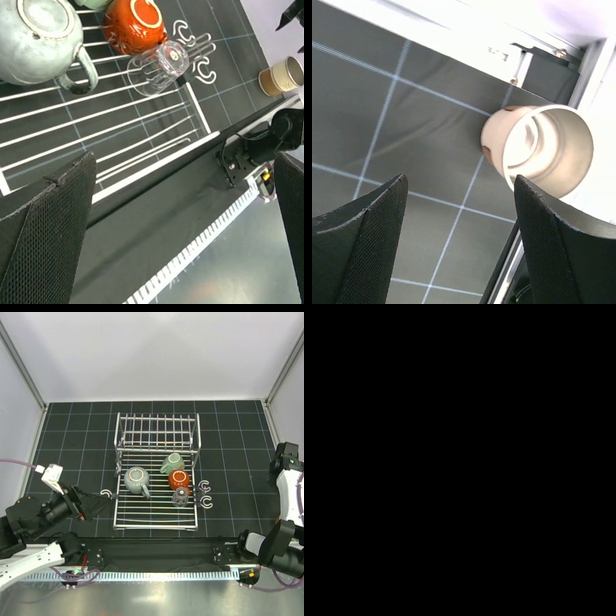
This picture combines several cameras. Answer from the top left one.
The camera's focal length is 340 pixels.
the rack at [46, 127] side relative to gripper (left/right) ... left
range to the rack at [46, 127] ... 41.6 cm
